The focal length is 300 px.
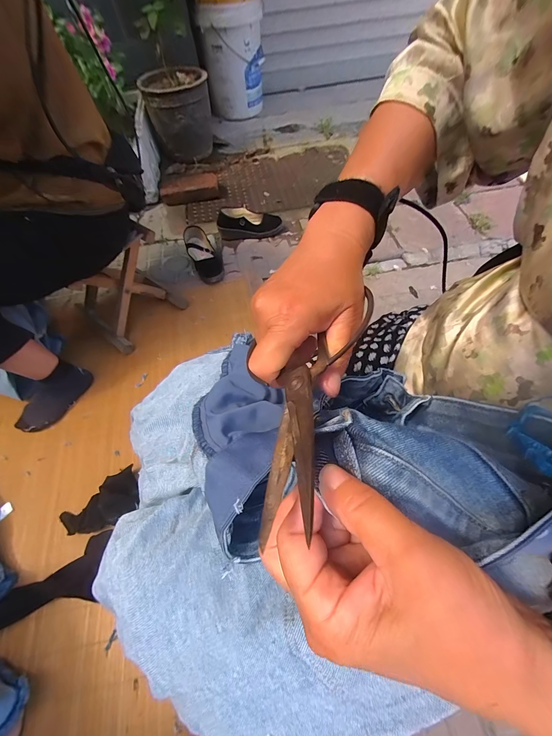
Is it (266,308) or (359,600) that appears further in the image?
(266,308)

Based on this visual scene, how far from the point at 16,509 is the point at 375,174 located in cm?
89.6

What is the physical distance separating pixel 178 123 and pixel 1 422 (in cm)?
134.3

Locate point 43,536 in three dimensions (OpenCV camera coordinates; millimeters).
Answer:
(-490, 361, 600)

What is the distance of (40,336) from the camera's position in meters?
0.90

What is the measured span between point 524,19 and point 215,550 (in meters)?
0.40

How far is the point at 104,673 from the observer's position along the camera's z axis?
470mm

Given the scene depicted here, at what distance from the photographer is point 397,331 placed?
1.155 ft

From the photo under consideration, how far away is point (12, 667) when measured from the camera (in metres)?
0.48

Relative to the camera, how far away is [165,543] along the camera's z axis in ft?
0.73

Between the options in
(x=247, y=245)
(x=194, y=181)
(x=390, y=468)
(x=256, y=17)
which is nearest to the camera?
(x=390, y=468)

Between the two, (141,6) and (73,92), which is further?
(141,6)

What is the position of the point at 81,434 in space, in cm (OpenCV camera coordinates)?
(-48.6, 17.3, 73.5)

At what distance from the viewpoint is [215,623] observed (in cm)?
17.9

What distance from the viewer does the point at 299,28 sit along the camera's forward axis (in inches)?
66.14

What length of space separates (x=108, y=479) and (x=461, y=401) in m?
0.67

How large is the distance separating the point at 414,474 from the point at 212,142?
72.12 inches

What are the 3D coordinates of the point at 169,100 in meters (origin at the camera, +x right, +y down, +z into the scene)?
(-0.425, -1.058, 1.293)

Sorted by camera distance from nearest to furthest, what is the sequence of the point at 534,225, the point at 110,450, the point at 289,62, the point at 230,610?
the point at 230,610
the point at 534,225
the point at 110,450
the point at 289,62

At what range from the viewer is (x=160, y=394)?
0.40 m

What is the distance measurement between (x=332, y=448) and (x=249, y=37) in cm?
195.9

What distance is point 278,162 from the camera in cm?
148.7

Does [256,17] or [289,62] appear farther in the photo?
[289,62]
